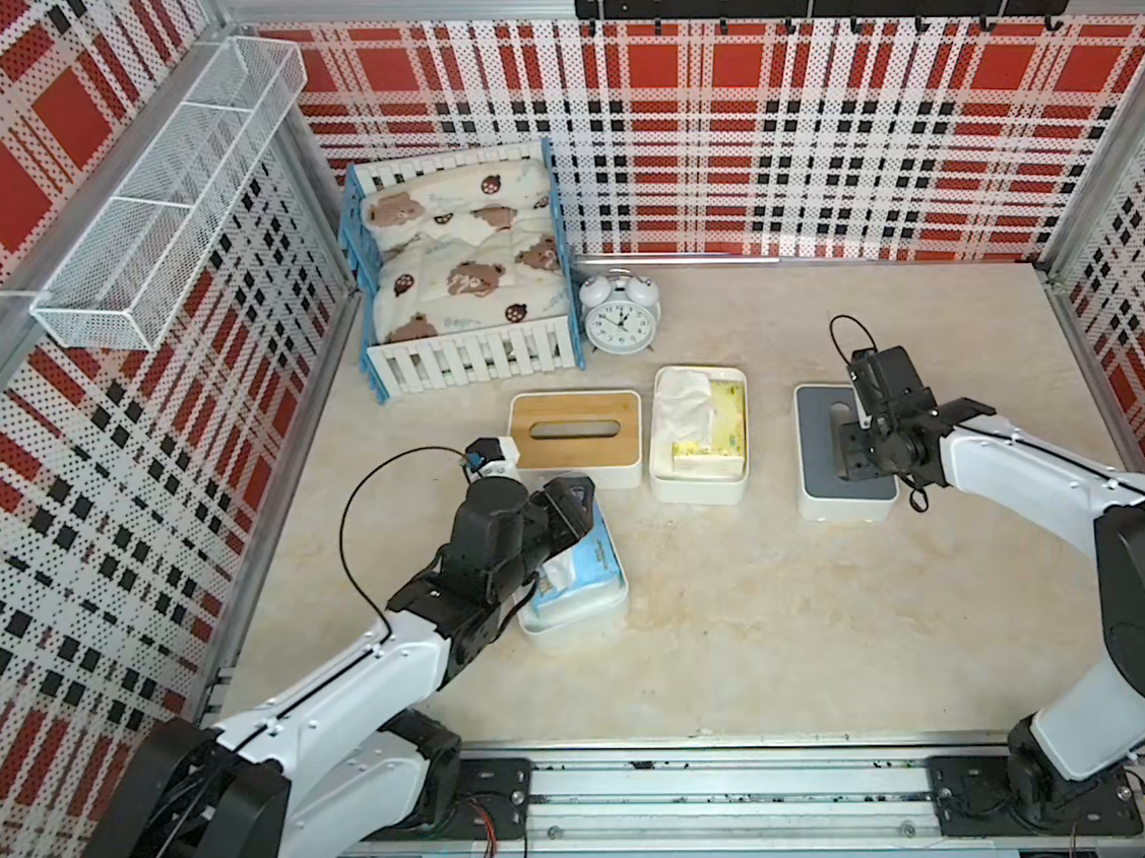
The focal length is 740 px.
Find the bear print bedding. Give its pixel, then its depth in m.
(458, 251), 1.133 m
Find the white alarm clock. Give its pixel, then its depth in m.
(623, 310), 1.061 m
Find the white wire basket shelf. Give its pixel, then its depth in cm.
(130, 272), 70.9 cm
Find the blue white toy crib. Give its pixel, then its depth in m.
(462, 272), 1.091 m
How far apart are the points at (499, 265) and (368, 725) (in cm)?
69.6
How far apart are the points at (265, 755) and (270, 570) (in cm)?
53.5
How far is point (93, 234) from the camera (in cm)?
67.9
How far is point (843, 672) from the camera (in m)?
0.83
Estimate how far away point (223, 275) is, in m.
0.95
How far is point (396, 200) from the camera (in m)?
1.08
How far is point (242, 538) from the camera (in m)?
0.98
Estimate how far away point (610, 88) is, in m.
1.05
